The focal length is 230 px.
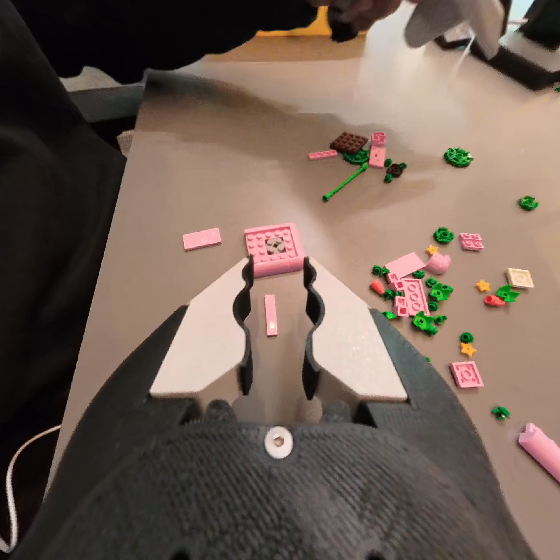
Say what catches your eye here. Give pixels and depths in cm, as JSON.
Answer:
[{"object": "grey table", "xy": [212, 169], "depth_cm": 25.3}, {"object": "flat pink tile", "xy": [201, 239], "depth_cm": 21.0}, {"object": "narrow pink tile", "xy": [270, 315], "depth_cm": 18.1}, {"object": "square pink build", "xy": [273, 245], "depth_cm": 20.5}, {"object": "brown plate", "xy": [348, 141], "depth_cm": 26.8}]

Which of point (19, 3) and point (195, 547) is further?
point (19, 3)

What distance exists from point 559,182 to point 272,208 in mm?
311

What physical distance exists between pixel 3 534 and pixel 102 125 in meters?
0.412

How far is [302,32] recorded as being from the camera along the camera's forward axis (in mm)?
389

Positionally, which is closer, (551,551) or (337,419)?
(337,419)

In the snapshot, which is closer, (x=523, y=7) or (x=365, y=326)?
(x=365, y=326)

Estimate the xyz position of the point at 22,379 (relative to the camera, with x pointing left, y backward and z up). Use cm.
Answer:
(15.8, -14.4, -6.1)

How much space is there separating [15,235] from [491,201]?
39.8cm

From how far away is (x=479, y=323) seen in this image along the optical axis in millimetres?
183

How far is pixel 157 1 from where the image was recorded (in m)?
0.233

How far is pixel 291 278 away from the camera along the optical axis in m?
0.198

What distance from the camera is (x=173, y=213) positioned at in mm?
226

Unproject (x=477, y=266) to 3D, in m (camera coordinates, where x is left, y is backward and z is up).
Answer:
(-0.173, -0.206, 0.012)

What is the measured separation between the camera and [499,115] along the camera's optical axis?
0.305 metres

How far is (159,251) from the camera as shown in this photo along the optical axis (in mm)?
207

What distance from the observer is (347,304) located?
95mm

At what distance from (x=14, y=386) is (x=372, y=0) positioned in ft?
1.333
